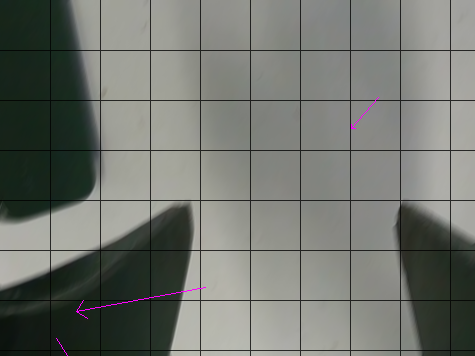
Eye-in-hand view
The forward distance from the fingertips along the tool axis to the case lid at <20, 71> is 12.8 centimetres.
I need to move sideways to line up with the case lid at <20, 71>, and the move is 16.5 centimetres left.
